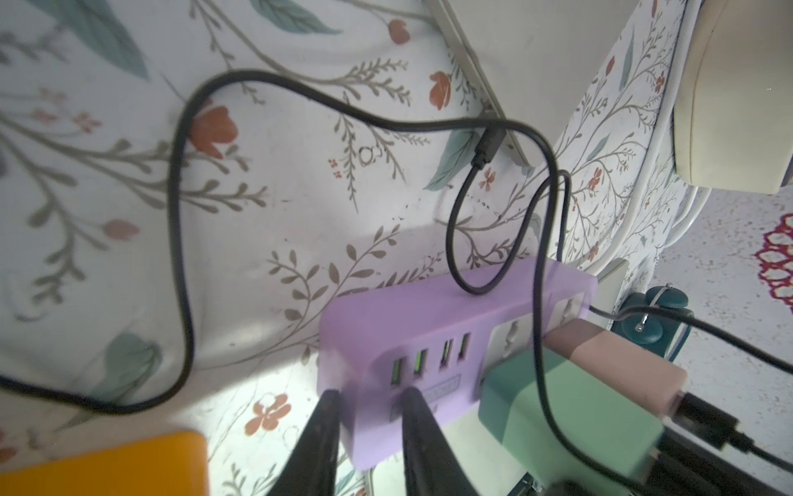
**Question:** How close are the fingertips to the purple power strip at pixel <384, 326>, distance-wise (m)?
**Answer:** About 0.025 m

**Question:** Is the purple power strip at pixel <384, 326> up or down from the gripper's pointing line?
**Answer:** Up

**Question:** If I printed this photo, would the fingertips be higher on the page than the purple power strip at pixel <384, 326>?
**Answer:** No

